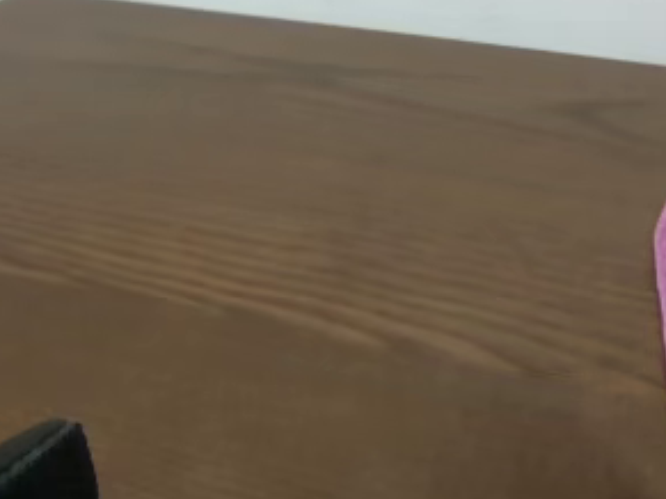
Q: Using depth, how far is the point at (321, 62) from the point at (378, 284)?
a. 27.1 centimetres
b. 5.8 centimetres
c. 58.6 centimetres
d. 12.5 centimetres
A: a.
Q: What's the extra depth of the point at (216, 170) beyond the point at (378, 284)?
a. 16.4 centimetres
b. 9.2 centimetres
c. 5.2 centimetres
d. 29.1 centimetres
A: b.
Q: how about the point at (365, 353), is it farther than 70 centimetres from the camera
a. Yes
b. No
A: b.
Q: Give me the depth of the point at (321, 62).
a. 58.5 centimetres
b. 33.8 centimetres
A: a.
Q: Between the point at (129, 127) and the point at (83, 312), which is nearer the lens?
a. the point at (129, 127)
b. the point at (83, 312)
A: b.
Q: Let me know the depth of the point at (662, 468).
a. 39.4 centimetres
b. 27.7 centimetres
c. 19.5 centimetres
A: b.
